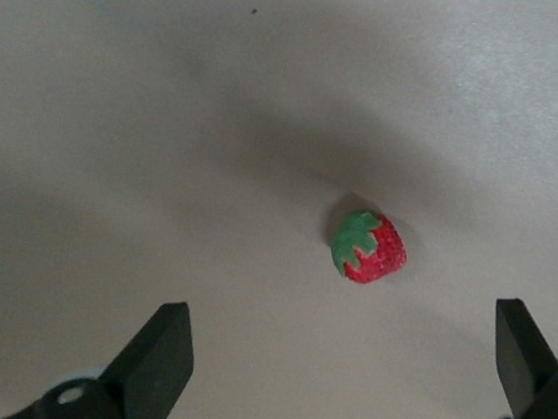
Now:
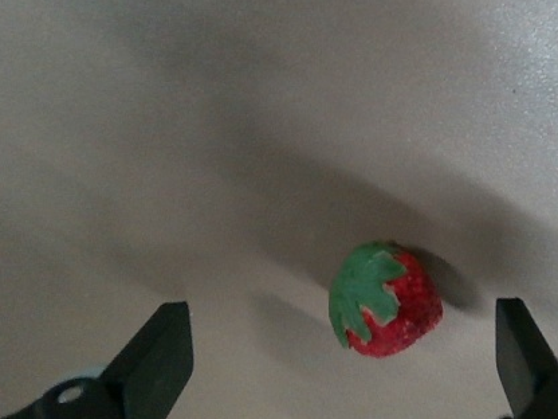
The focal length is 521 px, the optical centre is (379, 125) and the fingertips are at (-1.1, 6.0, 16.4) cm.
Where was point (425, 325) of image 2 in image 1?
[395, 261]
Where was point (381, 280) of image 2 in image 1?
[366, 230]
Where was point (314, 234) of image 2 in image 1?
[318, 201]
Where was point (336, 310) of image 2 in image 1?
[336, 251]
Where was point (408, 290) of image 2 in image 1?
[383, 237]
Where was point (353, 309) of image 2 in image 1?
[348, 249]
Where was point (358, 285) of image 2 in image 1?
[351, 234]
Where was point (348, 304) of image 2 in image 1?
[344, 246]
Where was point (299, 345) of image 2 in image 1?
[310, 275]
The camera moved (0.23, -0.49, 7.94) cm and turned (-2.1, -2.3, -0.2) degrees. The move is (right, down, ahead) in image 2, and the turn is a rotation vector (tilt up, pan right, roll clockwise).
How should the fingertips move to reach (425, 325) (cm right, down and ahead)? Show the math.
In image 1: (395, 261)
Lens distortion: small
Corrected for the turn = (395, 261) rotated by (2.1, 2.3, 0.2) degrees = (415, 241)
Disparity in y = 241 - 325 = -84 px
Pixels from centre = 241 - 125 = 116 px
Depth = (focal length * move down - pixels from centre * move ahead) / disparity = (521 * (-0.49) - 116 * 7.94) / (-84) = (-255.29 - 921.04) / (-84) = -1176.33 / (-84) = 14.0 cm
Right of the camera = (x - centre x) * depth / focal length = (425 - 379) * 14.0 / 521 = 1.2 cm
Down from the camera = (y - centre y) * depth / focal length = (325 - 125) * 14.0 / 521 = 5.4 cm
From the fingertips = (right, down, depth) - fingertips = (1.2, 5.4, 14.0) - (-1.1, 6.0, 16.4) = (2.3, -0.6, -2.4) cm
Between the fingers? maybe
